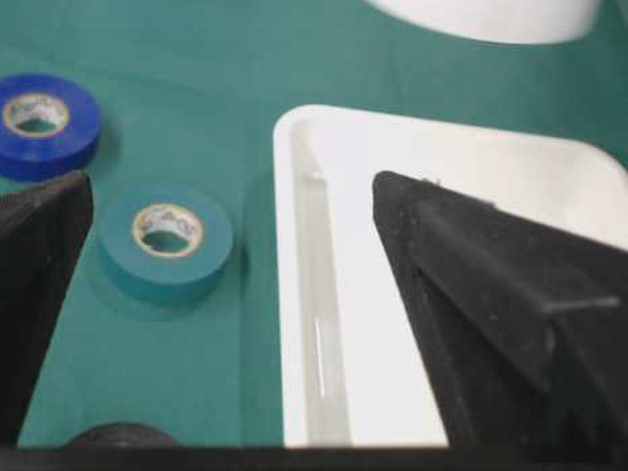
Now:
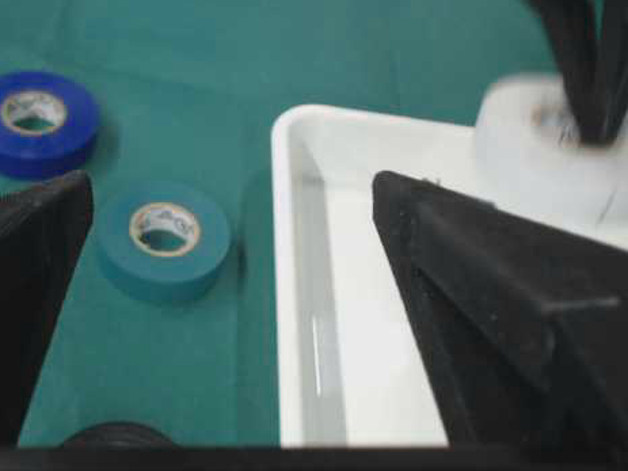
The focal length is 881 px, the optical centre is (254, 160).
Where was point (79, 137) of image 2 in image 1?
[81, 139]
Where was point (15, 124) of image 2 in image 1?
[17, 126]
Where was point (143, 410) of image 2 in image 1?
[146, 411]
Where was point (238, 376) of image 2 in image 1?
[241, 377]
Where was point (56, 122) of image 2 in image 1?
[58, 124]
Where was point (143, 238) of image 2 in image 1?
[145, 239]
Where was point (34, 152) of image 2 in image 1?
[36, 154]
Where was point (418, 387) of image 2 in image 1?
[422, 387]
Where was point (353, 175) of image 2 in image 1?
[355, 176]
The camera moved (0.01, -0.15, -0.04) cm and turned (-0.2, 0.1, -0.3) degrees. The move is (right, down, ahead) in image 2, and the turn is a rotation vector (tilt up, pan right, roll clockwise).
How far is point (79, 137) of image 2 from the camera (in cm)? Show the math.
In image 1: (81, 139)
Lens distortion: small
Corrected for the turn = (81, 139) rotated by (0.2, -0.1, 0.3) degrees = (80, 135)
Disparity in y = 135 - 137 = -2 px, too small to triangulate
Depth by eye ≈ 49.4 cm
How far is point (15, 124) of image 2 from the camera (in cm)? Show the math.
In image 1: (17, 126)
Lens distortion: small
Corrected for the turn = (17, 126) rotated by (0.2, -0.1, 0.3) degrees = (16, 122)
Disparity in y = 122 - 124 = -2 px, too small to triangulate
Depth by eye ≈ 50.7 cm
